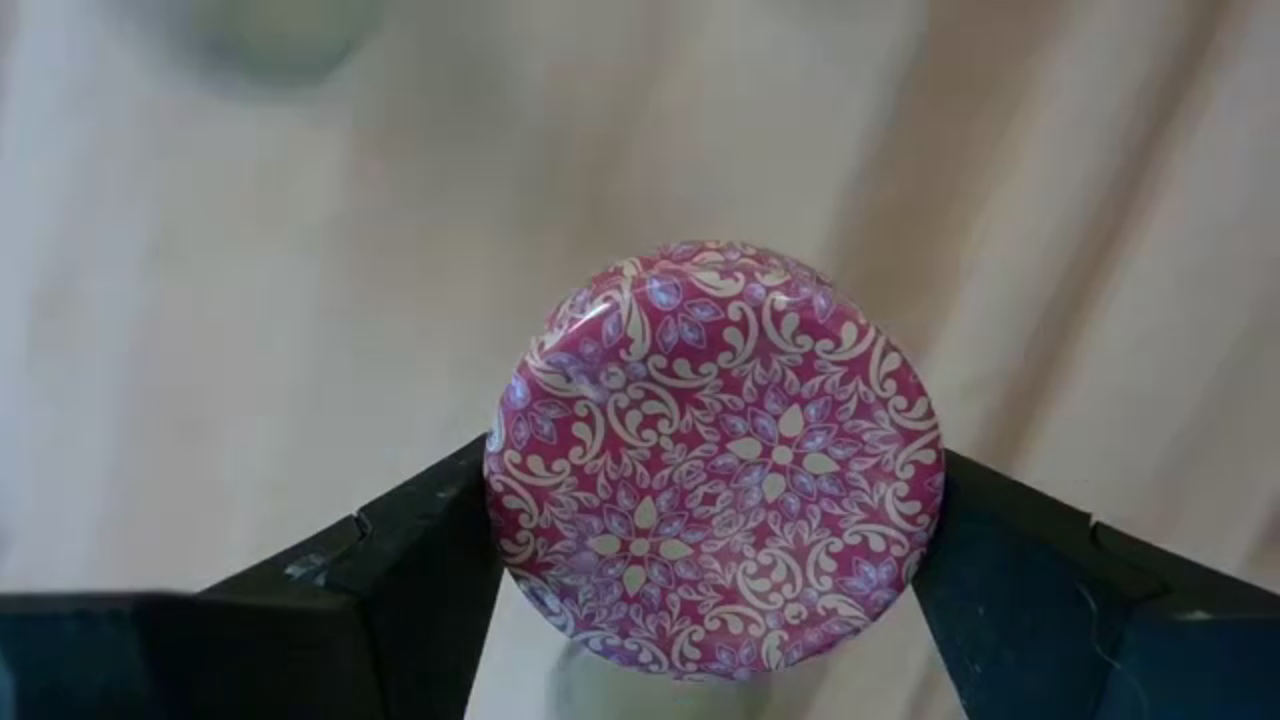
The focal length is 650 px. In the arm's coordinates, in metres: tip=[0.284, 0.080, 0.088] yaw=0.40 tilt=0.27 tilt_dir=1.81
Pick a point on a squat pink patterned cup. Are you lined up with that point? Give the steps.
Squat pink patterned cup: pixel (715, 481)
Spot straight below the gripper: (704, 479)
Error right in the picture ≈ -0.002 m
Error up in the picture ≈ 0.006 m
Picture right, in the arm's axes = (cos(yaw), sin(yaw)) = (cos(0.40), sin(0.40)) = (0.921, 0.389)
Picture up, in the arm's axes = (-sin(yaw), cos(yaw)) = (-0.389, 0.921)
Move = error right × picture right + error up × picture up = -0.002 × (0.921, 0.389) + 0.006 × (-0.389, 0.921) = (-0.004, 0.005) m
Target = tip + move = (0.284, 0.080) + (-0.004, 0.005) = (0.280, 0.085) m
Distance to move = √((-0.004)² + 0.005²) = 0.006 m
Lined up (within 0.02 m)? 0.006 < 0.02, so yes
